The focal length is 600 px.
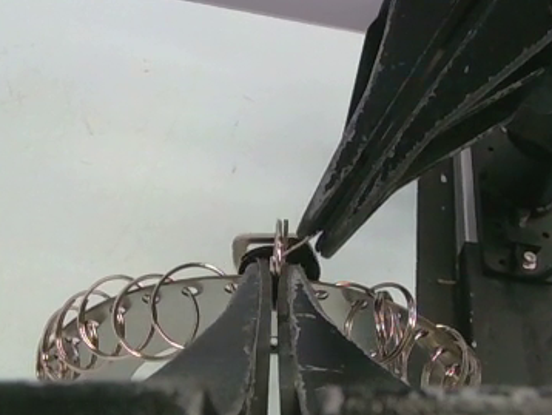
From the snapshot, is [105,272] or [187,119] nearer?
[105,272]

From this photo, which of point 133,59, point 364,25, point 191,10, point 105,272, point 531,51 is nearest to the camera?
point 531,51

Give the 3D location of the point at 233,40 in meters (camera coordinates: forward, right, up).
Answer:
(0.672, -0.047, 0.186)

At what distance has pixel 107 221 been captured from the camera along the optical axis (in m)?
0.47

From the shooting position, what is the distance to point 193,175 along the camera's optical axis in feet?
1.71

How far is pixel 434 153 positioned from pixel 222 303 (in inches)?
2.80

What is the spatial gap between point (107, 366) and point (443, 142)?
0.374 ft

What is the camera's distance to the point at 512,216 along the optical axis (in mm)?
508

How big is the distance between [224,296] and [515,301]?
0.37 meters

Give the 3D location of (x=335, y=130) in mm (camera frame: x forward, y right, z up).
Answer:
(583, 57, 75)

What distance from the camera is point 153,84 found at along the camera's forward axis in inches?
23.75

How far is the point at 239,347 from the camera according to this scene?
3.66 inches

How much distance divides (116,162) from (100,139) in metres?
0.03

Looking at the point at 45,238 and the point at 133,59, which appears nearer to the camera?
the point at 45,238

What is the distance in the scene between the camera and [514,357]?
428 mm

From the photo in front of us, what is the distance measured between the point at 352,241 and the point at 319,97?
19.0 centimetres

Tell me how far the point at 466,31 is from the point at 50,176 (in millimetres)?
438

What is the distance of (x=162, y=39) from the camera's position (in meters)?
0.66

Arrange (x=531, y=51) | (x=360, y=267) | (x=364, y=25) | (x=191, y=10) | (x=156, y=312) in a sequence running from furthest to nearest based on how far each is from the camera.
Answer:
1. (x=364, y=25)
2. (x=191, y=10)
3. (x=360, y=267)
4. (x=156, y=312)
5. (x=531, y=51)

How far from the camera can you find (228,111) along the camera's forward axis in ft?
1.92

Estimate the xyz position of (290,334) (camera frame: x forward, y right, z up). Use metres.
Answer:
(0.100, 0.002, -0.021)

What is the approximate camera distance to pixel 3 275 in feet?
1.42

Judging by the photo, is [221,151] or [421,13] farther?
[221,151]
